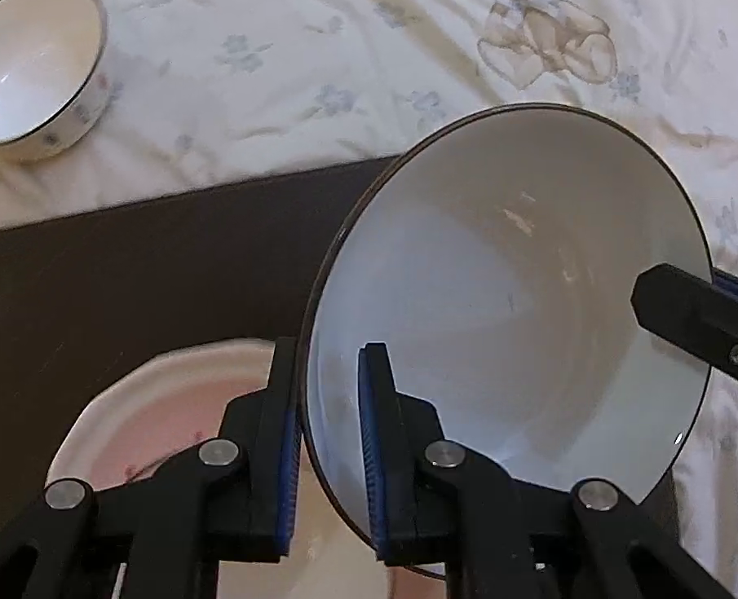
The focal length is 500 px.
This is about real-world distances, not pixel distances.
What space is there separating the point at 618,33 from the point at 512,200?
266mm

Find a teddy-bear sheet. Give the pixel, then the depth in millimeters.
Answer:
[538,25], 301 millimeters

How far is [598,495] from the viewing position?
0.225 feet

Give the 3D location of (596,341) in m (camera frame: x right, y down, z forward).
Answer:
(0.072, 0.015, 0.147)

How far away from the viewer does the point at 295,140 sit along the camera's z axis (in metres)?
0.273

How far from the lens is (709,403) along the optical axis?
275mm

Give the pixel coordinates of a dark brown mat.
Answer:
(65,294)

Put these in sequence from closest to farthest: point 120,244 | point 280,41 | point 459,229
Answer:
point 459,229 < point 120,244 < point 280,41

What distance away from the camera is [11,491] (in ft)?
0.723

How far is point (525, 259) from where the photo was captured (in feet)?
0.471

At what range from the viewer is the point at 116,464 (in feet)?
0.681

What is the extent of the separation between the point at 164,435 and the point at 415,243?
15.8 centimetres

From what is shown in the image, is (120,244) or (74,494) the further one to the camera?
(120,244)

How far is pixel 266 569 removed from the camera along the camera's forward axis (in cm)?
22.1

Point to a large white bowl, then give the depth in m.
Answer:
(505, 310), 0.147 m

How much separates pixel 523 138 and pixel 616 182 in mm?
31

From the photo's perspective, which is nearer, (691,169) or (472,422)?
(472,422)

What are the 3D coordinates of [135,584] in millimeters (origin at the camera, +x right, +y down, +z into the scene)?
(-27, 37, 50)

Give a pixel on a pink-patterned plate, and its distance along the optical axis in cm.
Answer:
[196, 392], 21.3 cm

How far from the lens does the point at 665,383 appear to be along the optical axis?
134mm

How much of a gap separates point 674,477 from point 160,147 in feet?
1.258
